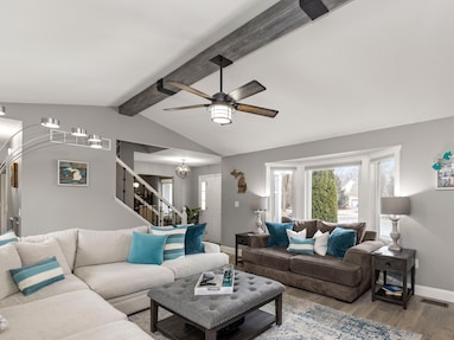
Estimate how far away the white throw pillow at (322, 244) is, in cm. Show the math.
Edge pixels: (322, 232), (319, 255)
Actual size ≈ 33.5 cm
Size in the image = √((322 - 319)² + (255 - 232)²) = 23 px
Focal length ≈ 270 px
Depth = focal length × actual size / size in the image = 270 × 33.5 / 23 = 393.3 cm
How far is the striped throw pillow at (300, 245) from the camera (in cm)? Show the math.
Edge pixels: (288, 244), (314, 246)
Actual size ≈ 38.8 cm
Size in the image = √((314 - 288)² + (246 - 244)²) = 26 px
Depth = focal length × actual size / size in the image = 270 × 38.8 / 26 = 402.9 cm
